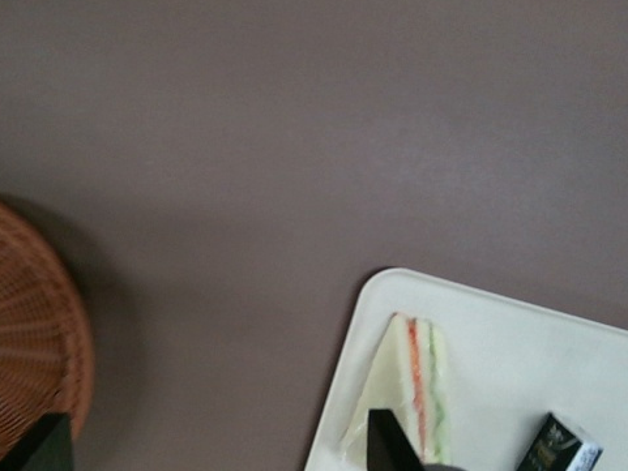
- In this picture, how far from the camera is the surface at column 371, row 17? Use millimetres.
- 432mm
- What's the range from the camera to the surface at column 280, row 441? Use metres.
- 0.470m
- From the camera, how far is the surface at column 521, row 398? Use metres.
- 0.479m
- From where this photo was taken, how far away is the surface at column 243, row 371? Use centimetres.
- 46.0cm
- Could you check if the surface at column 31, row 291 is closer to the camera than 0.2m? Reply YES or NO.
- NO
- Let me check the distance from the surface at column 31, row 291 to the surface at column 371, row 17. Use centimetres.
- 37.2cm
